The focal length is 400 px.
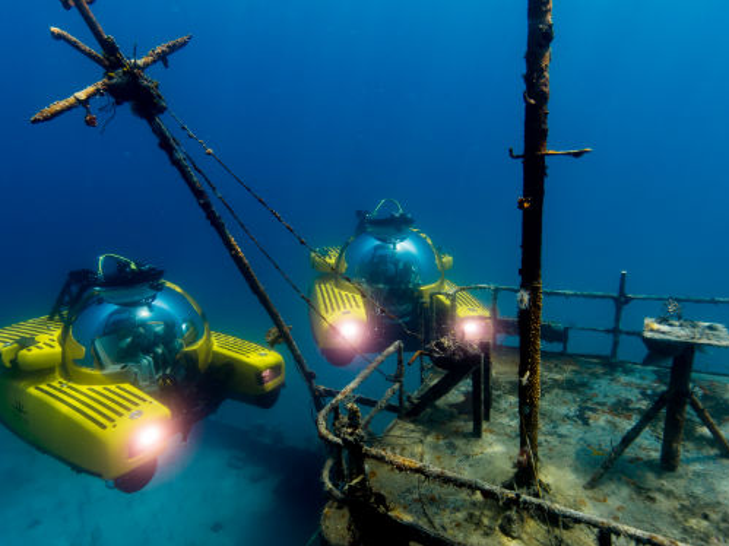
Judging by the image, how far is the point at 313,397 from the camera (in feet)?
23.2

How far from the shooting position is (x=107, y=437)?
496 centimetres

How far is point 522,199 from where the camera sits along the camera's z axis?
3.23 metres

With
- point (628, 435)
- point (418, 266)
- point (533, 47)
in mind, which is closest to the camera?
point (533, 47)

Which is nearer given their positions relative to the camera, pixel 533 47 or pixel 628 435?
pixel 533 47

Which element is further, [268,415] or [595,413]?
[268,415]

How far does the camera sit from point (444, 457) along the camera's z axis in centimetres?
487

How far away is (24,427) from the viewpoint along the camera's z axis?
6.08 metres

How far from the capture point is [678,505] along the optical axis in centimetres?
416

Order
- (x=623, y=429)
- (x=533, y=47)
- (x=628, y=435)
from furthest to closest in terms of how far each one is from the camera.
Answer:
(x=623, y=429), (x=628, y=435), (x=533, y=47)

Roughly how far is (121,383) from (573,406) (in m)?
7.05

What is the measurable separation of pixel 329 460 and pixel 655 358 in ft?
14.7

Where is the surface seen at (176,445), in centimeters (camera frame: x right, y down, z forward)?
(-539, 494, 1073)

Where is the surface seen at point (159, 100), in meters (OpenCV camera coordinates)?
(-2.50, -2.10, 4.66)

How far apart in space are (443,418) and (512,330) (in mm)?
2714

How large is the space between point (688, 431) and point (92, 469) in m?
7.96

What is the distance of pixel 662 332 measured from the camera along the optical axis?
4.46 m

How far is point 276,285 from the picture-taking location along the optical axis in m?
37.5

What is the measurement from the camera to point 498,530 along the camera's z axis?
3.69m

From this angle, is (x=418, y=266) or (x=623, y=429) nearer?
(x=623, y=429)

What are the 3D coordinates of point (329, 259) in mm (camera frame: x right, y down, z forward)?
(-1092, -398, 11765)

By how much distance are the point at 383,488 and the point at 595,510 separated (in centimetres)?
207

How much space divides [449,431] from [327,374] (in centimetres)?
1273
